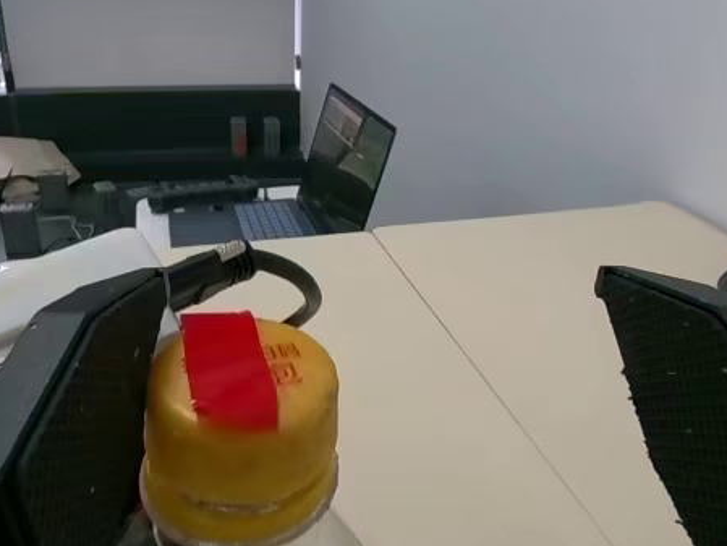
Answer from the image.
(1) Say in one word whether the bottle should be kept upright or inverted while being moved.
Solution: Upright
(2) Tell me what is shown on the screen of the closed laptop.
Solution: The laptop isn't closed; its lid is open.
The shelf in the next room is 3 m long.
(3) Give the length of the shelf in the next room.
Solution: 3 m
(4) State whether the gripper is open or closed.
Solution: It is open.
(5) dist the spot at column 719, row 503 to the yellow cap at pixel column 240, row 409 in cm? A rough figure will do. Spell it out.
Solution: six centimetres
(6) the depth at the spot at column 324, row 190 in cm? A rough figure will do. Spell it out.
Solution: one hundred two centimetres
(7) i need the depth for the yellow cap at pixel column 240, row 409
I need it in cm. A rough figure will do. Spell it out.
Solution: nine centimetres
